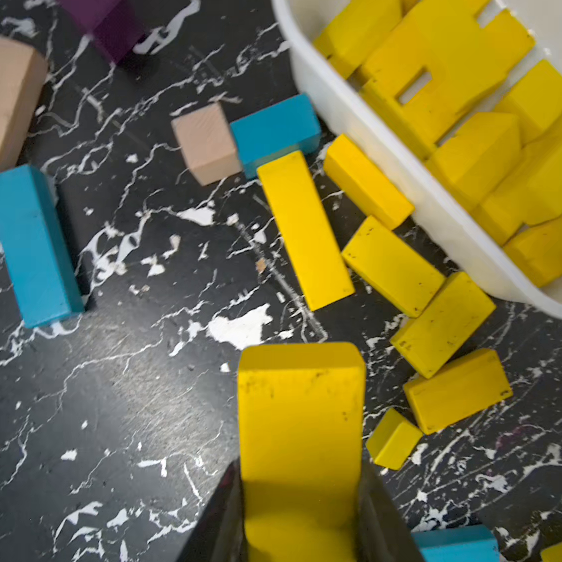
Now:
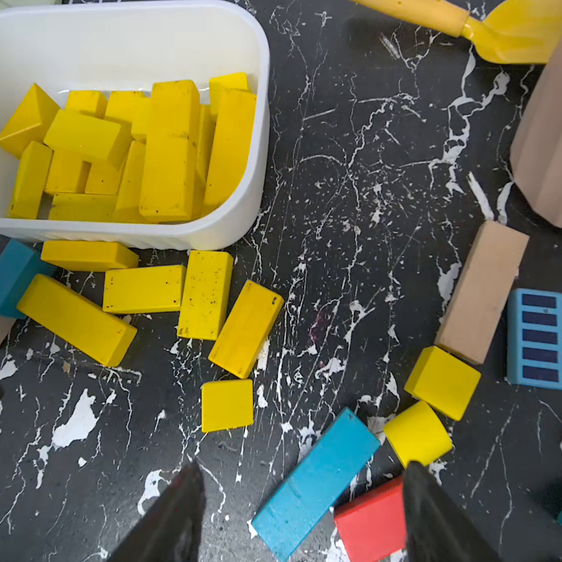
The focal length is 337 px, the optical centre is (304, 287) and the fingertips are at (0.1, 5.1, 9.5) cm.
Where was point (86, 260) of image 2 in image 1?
[371, 195]
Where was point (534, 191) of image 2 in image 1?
out of view
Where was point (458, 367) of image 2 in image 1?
out of view
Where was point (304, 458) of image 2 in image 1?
[426, 539]
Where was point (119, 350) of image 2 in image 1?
[329, 304]
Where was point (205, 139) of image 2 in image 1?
out of view
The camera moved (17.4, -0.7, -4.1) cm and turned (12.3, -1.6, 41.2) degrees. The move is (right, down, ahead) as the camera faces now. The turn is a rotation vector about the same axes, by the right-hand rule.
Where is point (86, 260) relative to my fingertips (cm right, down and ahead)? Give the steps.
Match in image 1: (371, 195)
Lens distortion: small
Corrected for the turn = (371, 195) rotated by (-12.3, 1.6, -41.2) degrees = (327, 240)
Disparity in x = 327 - 86 = 241 px
Pixels from centre = 327 - 304 = 23 px
Depth = (focal length · move right - pixels from centre · move ahead) / disparity = (337 · 17.4 - 23 · (-4.1)) / 241 = (5863.8 - (-94.3)) / 241 = 5958.1 / 241 = 24.7 cm
Right of the camera = (x - centre x) · depth / focal length = (86 - 304) · 24.7 / 337 = -16.0 cm
Down from the camera = (y - centre y) · depth / focal length = (260 - 287) · 24.7 / 337 = -2.0 cm
Offset = (right, down, depth) - fingertips = (-16.0, -2.0, 24.7) - (0.1, 5.1, 9.5) = (-16.1, -7.1, 15.2) cm
Between the fingers? no
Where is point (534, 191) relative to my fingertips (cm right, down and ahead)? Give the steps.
Match in image 1: out of view, so can't triangulate
Depth ≈ 22.7 cm
Right of the camera ≈ 15.6 cm
Down from the camera ≈ -6.1 cm
Offset = (right, down, depth) - fingertips = (15.6, -6.1, 22.7) - (0.1, 5.1, 9.5) = (15.5, -11.2, 13.2) cm
Between the fingers? no
